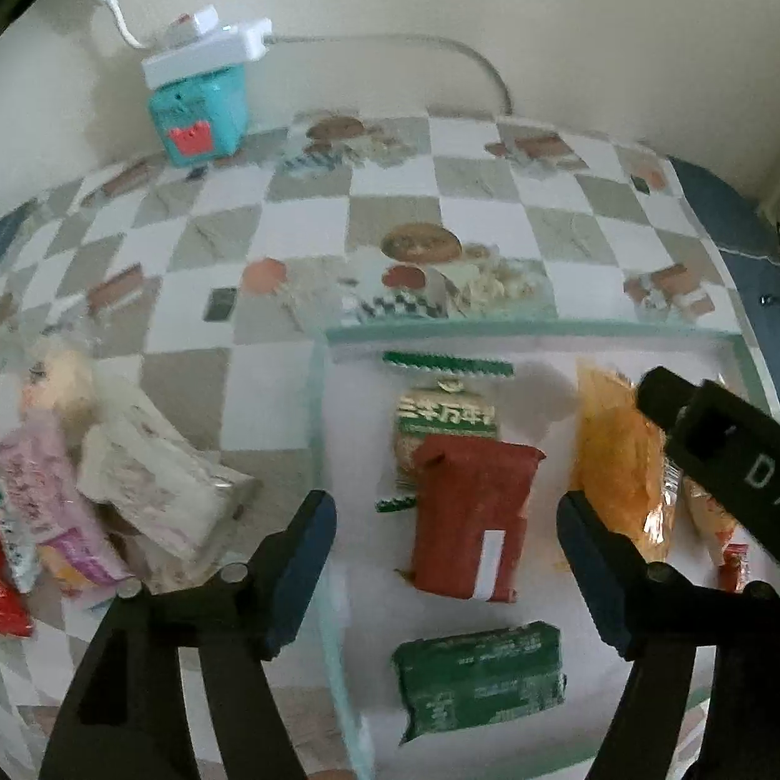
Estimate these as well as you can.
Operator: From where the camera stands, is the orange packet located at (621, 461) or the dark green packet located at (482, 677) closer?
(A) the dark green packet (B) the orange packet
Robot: A
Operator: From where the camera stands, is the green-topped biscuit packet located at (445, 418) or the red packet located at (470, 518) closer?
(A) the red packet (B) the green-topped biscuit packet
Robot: A
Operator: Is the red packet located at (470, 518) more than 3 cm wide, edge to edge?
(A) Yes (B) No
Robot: A
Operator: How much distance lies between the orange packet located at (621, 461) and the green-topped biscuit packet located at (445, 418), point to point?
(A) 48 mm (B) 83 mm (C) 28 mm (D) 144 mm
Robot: B
